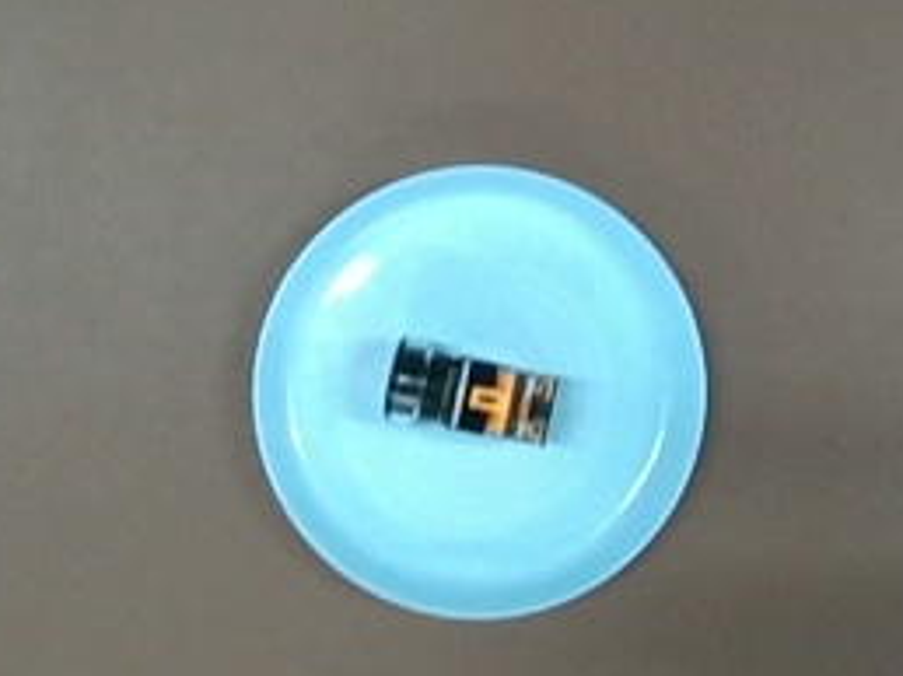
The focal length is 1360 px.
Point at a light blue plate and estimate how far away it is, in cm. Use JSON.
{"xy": [491, 264], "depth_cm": 57.1}
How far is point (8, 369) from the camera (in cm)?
56.8
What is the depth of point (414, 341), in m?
0.57
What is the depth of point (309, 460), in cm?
56.8
